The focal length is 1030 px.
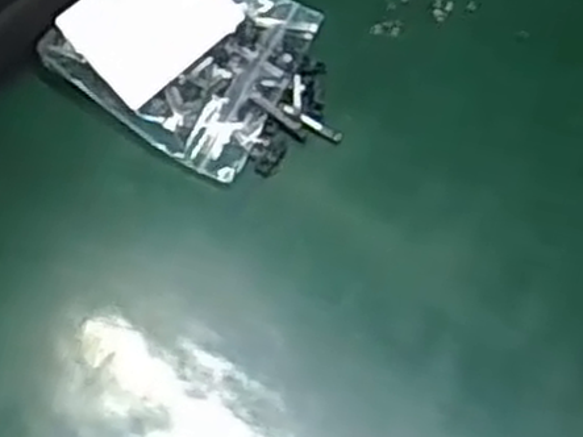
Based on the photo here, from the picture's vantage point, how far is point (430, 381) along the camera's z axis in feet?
1.34

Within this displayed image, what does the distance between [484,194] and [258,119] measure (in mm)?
100

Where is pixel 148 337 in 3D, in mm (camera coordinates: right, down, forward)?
(-58, 48, 414)

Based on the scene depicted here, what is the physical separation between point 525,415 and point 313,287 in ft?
0.31

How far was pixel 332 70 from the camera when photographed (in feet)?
1.51

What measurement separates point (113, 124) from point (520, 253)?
0.583 feet

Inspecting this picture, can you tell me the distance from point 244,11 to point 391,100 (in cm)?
7.7

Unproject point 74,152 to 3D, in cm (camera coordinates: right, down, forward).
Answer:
(-9.3, -2.8, 43.4)

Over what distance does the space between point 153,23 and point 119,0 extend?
0.69 inches

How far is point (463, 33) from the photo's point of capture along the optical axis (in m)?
0.47

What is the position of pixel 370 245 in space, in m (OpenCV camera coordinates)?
(0.032, 0.011, 0.428)

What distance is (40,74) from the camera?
438mm

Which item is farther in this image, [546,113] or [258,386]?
[546,113]

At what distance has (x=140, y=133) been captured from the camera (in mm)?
429

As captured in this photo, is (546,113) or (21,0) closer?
(21,0)

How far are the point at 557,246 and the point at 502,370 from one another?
0.06m

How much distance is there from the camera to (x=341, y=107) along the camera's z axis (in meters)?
0.46

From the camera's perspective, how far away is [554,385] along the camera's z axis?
0.41 metres

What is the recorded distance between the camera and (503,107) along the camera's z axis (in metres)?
0.46

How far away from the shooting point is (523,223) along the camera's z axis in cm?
43.6

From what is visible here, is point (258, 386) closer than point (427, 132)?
Yes
